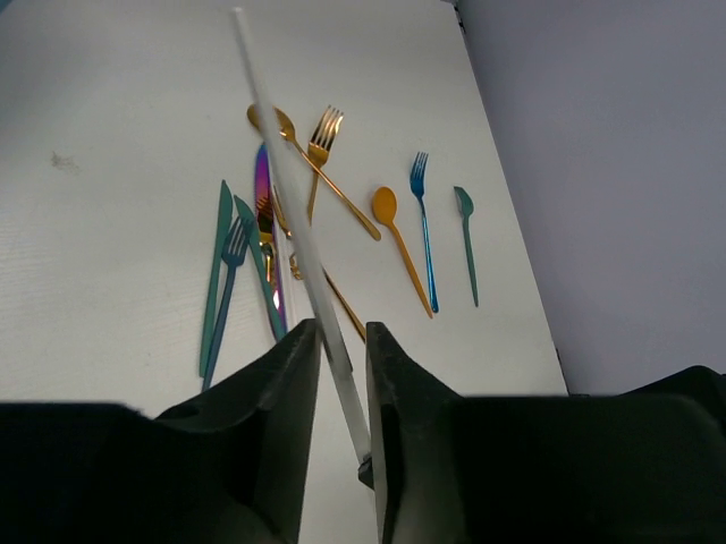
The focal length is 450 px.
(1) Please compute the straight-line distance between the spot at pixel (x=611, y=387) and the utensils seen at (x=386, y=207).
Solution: The distance separating the spot at pixel (x=611, y=387) and the utensils seen at (x=386, y=207) is roughly 486 mm.
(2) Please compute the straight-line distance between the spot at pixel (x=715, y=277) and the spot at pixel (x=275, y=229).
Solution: The distance separating the spot at pixel (x=715, y=277) and the spot at pixel (x=275, y=229) is roughly 573 mm.
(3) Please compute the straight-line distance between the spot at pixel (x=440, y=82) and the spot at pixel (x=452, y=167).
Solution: The distance separating the spot at pixel (x=440, y=82) and the spot at pixel (x=452, y=167) is roughly 140 mm.
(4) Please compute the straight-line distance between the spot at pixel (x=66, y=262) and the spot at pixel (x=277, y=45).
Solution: The distance separating the spot at pixel (x=66, y=262) and the spot at pixel (x=277, y=45) is roughly 330 mm.
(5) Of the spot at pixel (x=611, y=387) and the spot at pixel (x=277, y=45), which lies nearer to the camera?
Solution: Weighing the spot at pixel (x=611, y=387) against the spot at pixel (x=277, y=45) for camera distance, the nearer is the spot at pixel (x=277, y=45).
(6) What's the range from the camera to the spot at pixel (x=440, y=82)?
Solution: The z-distance from the camera to the spot at pixel (x=440, y=82) is 673 mm.
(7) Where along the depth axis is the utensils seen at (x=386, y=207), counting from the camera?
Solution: The camera's distance to the utensils seen at (x=386, y=207) comes out to 545 mm.
